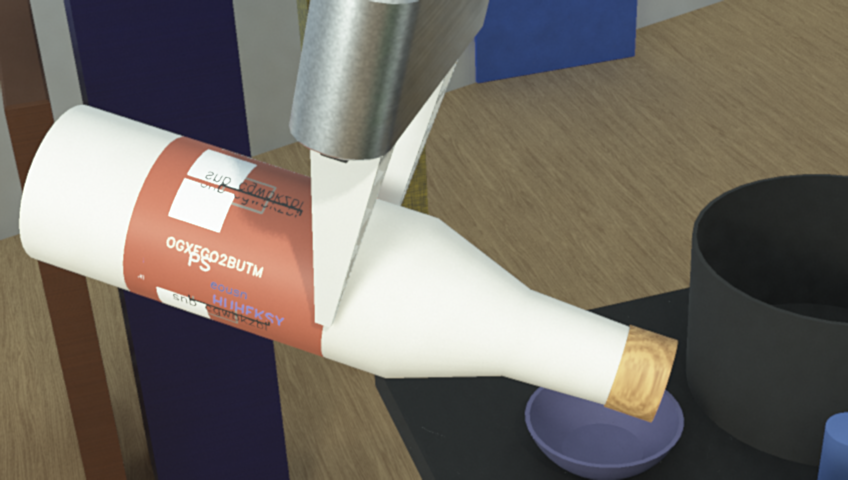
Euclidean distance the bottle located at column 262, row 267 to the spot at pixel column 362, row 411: 2.039 m
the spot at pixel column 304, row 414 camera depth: 2.457 m
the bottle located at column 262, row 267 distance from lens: 0.445 m
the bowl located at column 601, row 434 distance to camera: 0.894 m
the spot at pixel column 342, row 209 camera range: 0.405 m
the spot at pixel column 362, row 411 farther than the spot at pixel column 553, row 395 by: 1.558 m
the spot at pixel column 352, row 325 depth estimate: 0.443 m
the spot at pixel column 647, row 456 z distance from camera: 0.869 m
